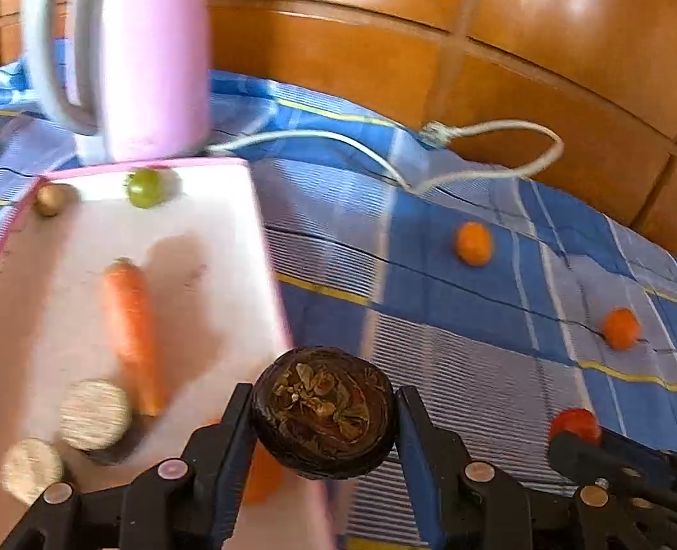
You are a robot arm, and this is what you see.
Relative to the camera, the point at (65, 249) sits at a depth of 9.3 in.
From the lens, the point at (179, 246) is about 10.3 in away.
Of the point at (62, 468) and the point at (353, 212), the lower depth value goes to the point at (62, 468).
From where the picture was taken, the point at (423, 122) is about 19.1 in away.
